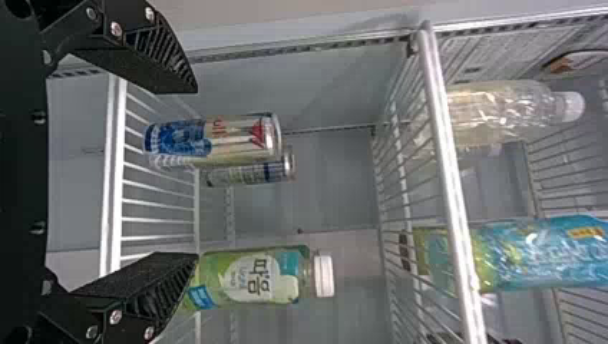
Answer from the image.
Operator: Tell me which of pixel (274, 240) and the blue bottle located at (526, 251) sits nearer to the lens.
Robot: I'd say the blue bottle located at (526, 251).
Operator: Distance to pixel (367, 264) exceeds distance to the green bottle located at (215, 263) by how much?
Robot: I'd say 24.8 cm.
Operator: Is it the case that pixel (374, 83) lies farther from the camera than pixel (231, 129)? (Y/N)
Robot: Y
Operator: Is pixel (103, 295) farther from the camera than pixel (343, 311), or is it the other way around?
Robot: Looks like pixel (343, 311).
